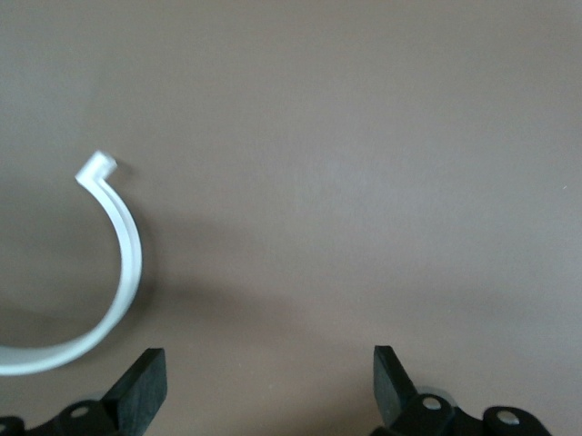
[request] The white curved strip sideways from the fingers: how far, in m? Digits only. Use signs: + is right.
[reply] -0.200
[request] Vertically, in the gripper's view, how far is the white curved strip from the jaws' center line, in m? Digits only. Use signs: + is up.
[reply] -0.052
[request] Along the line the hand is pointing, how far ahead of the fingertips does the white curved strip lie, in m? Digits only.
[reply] 0.097
